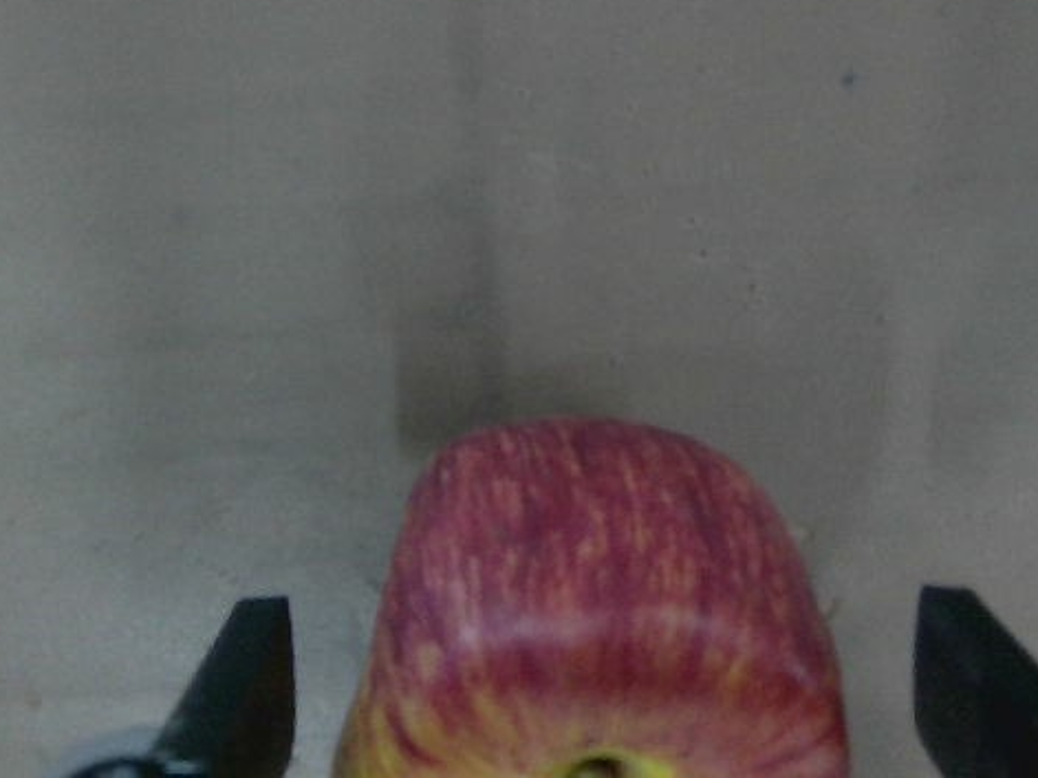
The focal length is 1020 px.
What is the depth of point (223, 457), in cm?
17.7
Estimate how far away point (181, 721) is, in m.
0.113
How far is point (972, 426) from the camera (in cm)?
17.3
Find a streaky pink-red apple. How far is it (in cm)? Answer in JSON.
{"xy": [598, 613], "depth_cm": 11.5}
